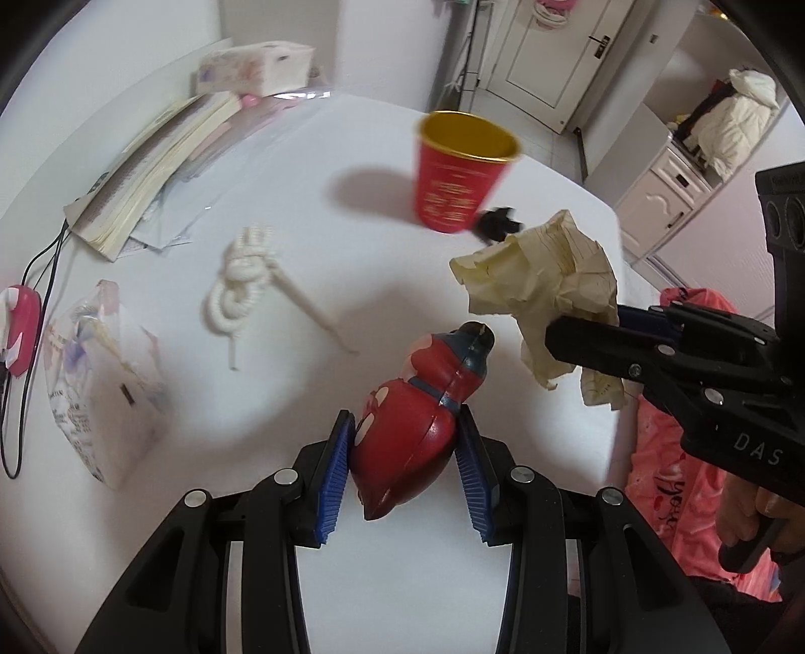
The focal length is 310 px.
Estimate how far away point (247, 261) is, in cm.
16.3
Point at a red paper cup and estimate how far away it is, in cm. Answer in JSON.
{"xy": [459, 175], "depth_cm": 16.9}
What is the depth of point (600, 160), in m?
1.34
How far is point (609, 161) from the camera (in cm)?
122.7
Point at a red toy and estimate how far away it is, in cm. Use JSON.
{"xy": [406, 430], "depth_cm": 9.4}
